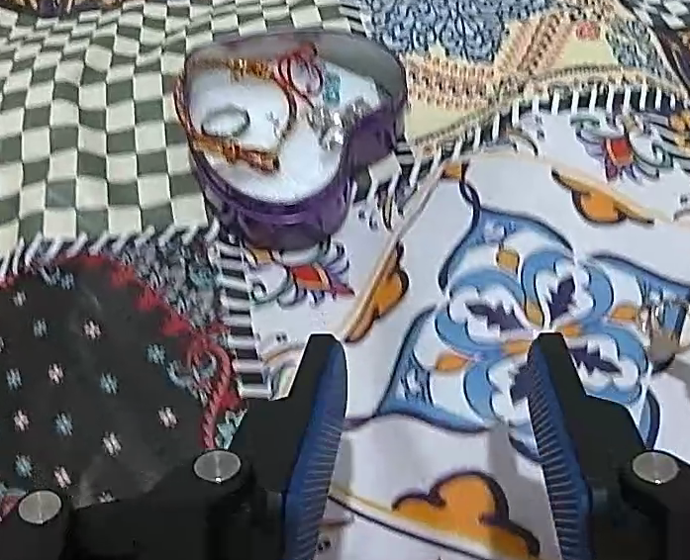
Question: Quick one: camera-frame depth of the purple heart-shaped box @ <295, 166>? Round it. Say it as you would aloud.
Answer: Twenty-four centimetres.

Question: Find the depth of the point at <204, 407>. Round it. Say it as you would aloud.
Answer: Twenty-one centimetres.

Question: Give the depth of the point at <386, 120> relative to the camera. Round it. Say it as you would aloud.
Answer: Twenty-five centimetres.

